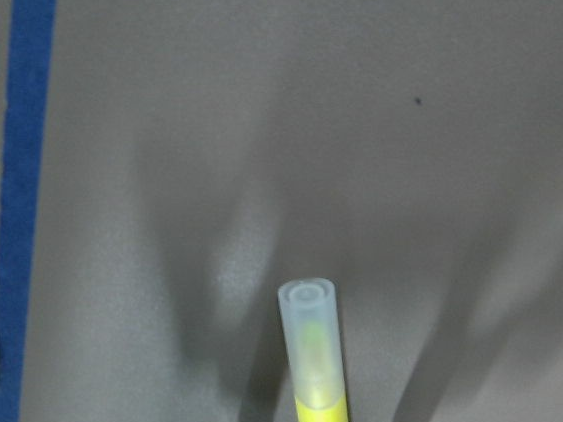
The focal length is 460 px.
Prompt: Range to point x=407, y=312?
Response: 13.8 cm.

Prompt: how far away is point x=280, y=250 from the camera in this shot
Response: 13.1 cm.

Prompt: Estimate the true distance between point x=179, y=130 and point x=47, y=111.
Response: 3.4 cm.

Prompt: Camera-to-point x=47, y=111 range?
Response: 11.8 cm.

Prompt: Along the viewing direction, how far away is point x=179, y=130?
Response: 11.9 cm.

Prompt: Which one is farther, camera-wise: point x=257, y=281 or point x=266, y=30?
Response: Point x=257, y=281.

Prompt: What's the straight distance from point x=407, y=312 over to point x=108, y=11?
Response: 11.4 cm.

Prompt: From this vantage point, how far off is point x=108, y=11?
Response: 10.9 cm.

